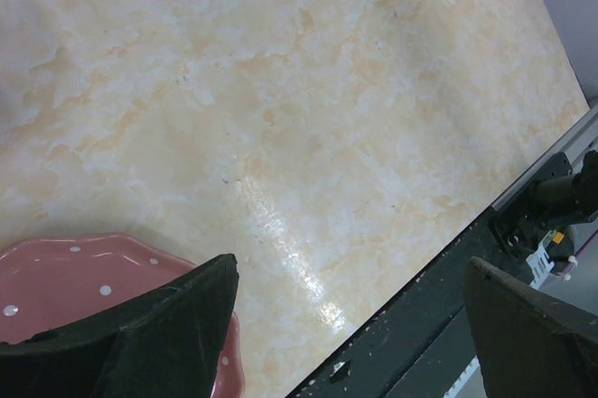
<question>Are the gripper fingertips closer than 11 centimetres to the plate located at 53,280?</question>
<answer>No.</answer>
